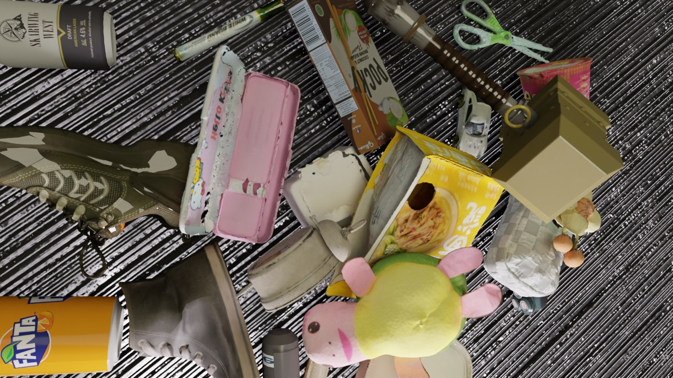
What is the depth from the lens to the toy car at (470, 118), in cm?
67.7
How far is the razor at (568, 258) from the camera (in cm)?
72.6
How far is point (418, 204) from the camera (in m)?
0.558
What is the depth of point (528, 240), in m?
0.610
